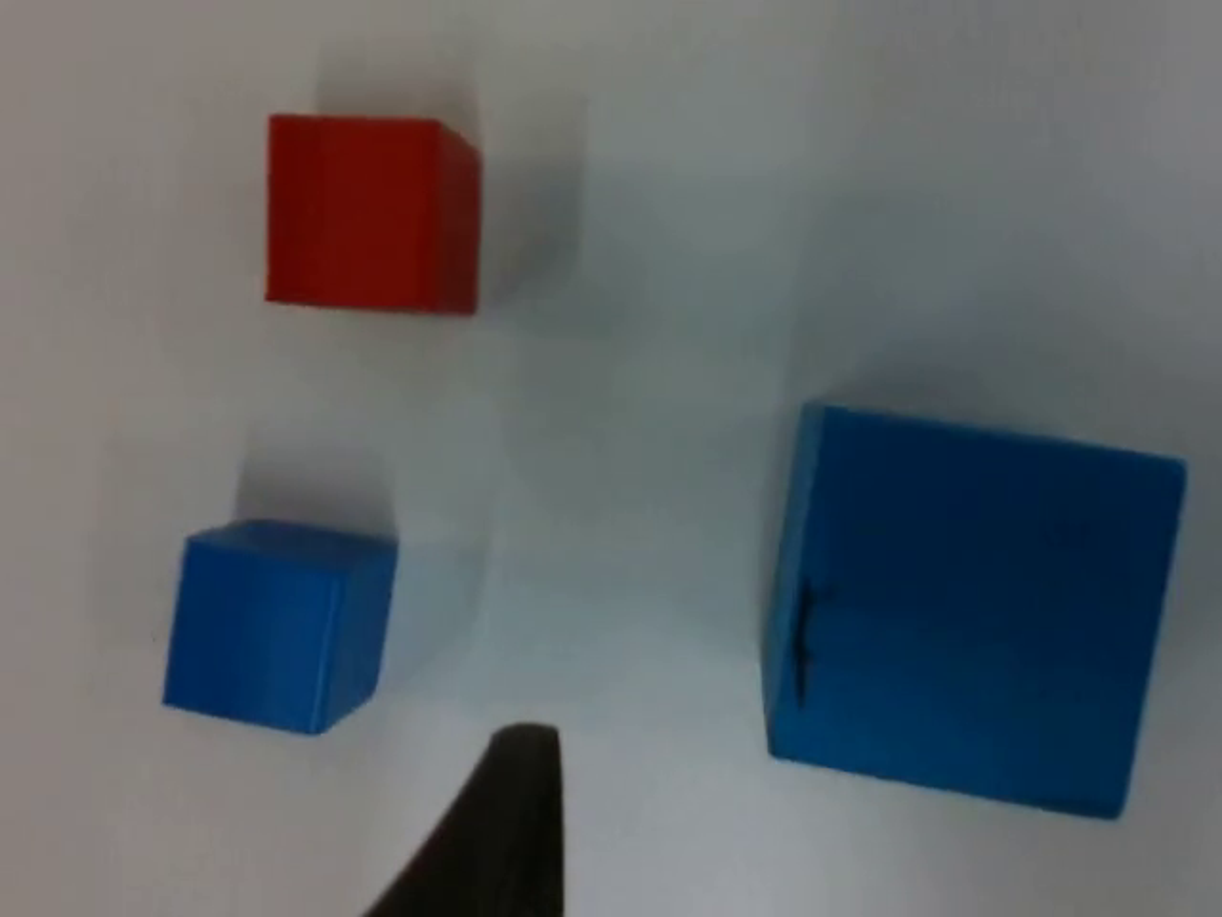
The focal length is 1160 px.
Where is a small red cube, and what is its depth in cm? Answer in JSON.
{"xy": [371, 195], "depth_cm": 21.0}
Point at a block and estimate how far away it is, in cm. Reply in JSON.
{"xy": [965, 616], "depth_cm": 17.9}
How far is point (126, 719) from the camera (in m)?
0.246
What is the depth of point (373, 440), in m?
0.242
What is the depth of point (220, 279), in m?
0.245
